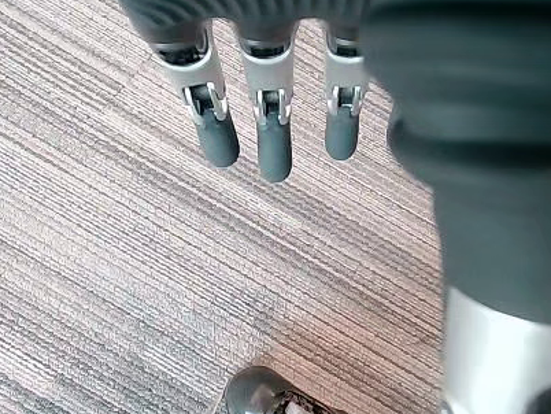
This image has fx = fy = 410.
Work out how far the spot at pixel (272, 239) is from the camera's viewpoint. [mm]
About 481mm

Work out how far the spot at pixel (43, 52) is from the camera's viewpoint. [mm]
About 528mm

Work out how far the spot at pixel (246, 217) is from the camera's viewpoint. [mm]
About 489mm

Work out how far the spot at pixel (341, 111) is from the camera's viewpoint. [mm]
About 164mm

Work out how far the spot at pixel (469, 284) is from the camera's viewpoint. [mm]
About 65mm

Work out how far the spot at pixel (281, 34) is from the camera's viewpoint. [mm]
About 102mm

